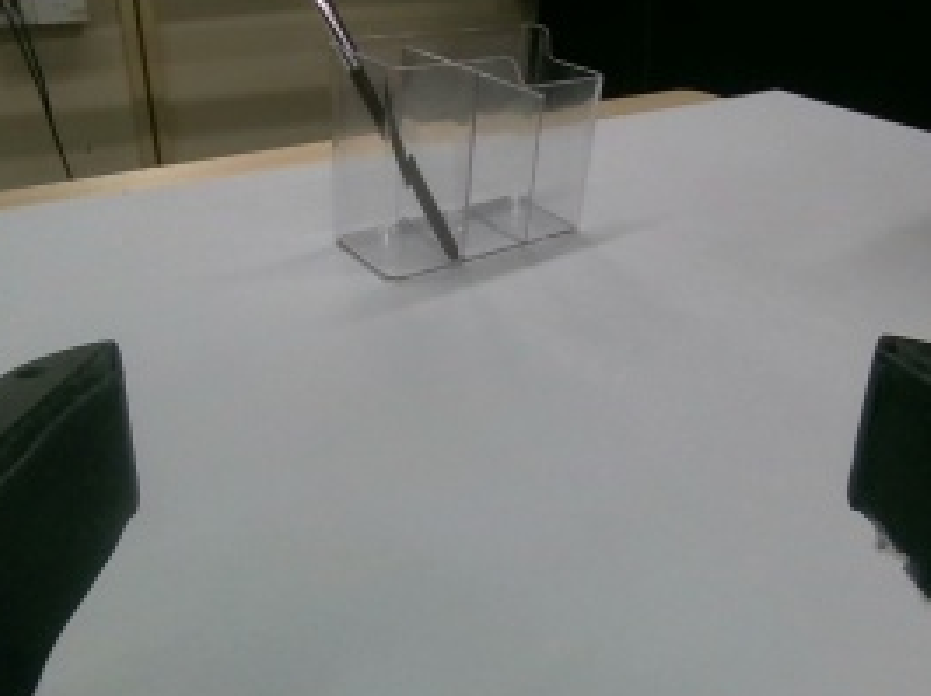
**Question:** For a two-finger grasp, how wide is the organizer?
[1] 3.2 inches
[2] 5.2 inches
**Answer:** [2] 5.2 inches

